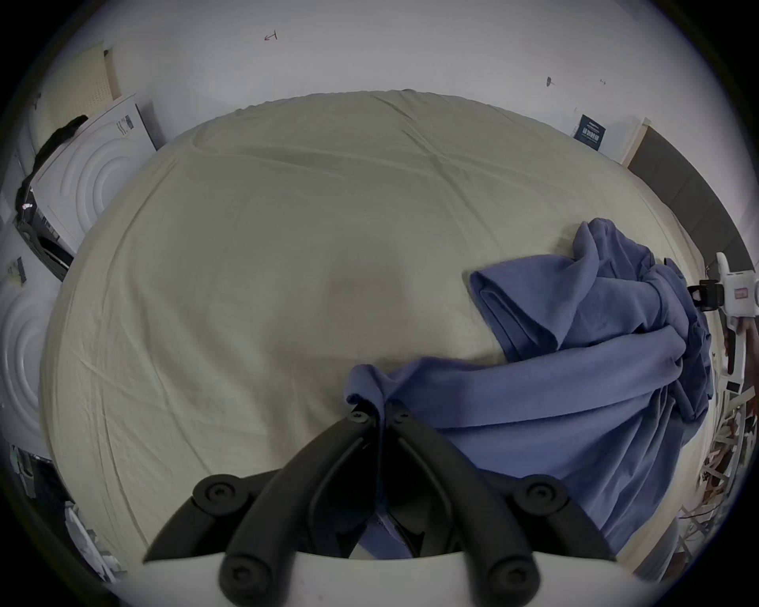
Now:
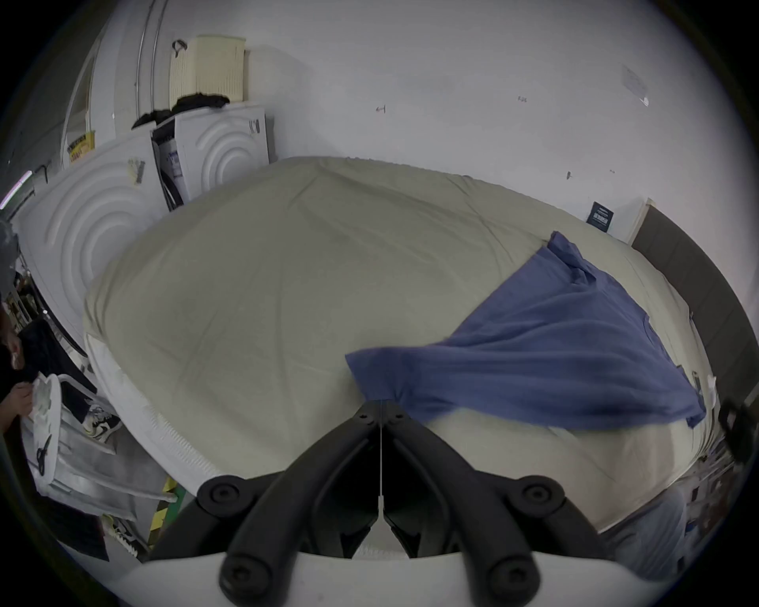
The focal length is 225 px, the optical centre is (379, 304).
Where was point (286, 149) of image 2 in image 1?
[173, 128]
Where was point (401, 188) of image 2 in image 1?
[277, 139]
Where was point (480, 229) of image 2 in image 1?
[426, 200]
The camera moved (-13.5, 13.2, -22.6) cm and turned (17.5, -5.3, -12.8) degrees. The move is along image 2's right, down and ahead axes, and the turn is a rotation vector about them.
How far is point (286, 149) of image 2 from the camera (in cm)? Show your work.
Same point in image 1: (173, 128)
Lens distortion: too large to triangulate
Estimated depth: about 103.3 cm
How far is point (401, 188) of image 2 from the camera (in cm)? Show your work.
Same point in image 1: (277, 139)
Lens distortion: too large to triangulate
Estimated depth: about 56.0 cm
